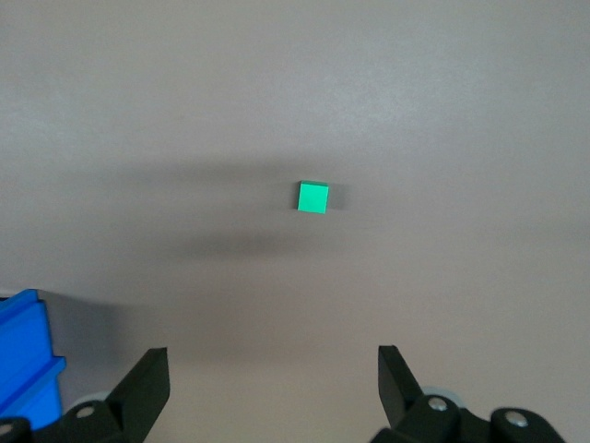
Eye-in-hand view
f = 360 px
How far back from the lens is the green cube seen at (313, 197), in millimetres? Approximately 455 millimetres.
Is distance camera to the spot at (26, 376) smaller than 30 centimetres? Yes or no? No.
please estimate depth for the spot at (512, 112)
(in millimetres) I'd estimate 448 millimetres.
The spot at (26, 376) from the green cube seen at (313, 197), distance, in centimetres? roughly 48.2 centimetres
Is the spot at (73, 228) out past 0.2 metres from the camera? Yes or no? Yes.
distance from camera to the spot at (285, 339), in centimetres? The spot at (285, 339) sits about 54.0 centimetres away.
